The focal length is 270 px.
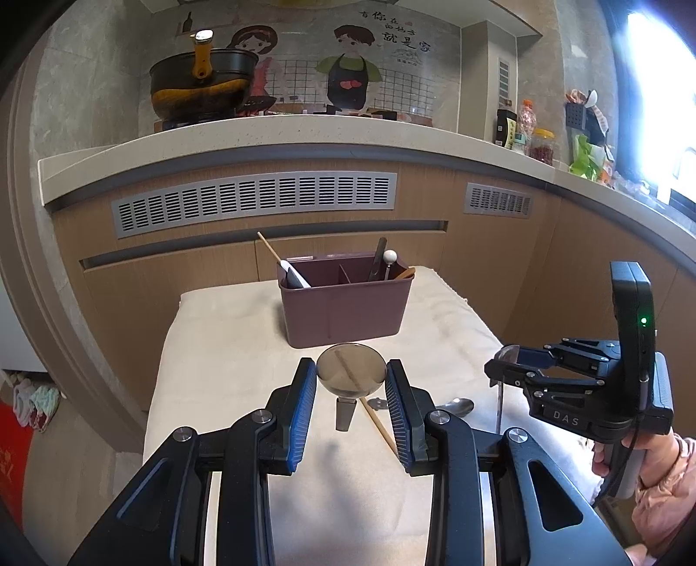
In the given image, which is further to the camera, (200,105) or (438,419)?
(200,105)

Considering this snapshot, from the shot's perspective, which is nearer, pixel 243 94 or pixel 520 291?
pixel 243 94

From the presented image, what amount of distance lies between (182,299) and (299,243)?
0.885ft

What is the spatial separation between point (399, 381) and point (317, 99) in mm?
1058

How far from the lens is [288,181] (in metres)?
0.452

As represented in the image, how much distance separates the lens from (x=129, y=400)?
0.571 metres

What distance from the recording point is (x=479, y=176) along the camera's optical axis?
0.552m

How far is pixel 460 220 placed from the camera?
60.3 cm

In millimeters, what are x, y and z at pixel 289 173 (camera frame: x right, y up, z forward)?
(-109, 220, 444)

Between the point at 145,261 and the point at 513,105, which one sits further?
the point at 513,105

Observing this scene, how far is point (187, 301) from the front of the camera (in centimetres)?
46.4

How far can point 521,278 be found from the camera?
0.799 meters

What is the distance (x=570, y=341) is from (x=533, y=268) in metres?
0.725

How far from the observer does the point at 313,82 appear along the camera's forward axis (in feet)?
2.525

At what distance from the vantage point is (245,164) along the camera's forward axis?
1.349 feet

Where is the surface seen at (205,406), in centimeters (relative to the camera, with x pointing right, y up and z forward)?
(-18.0, -14.0, 28.1)

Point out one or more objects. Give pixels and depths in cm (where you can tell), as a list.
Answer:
- purple divided utensil box (344, 301): 35.4 cm
- black pot (205, 83)
- cloth-covered table (226, 348): 36.9 cm
- metal spoon (457, 406): 29.8 cm
- metal ladle (350, 368): 12.4 cm

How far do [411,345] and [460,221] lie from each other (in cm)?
37.4
